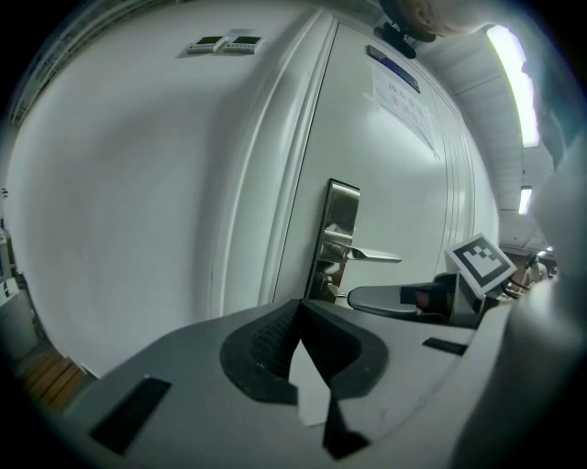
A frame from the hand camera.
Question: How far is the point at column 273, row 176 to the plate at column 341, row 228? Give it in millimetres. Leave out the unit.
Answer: 153

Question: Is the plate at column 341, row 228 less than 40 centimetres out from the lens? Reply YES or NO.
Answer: YES

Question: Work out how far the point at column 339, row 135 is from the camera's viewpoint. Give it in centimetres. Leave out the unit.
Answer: 24.8

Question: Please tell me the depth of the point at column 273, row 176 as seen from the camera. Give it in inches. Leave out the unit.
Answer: 8.5

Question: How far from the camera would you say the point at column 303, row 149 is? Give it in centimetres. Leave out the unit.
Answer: 23.3

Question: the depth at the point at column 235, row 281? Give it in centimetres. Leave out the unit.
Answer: 20.7

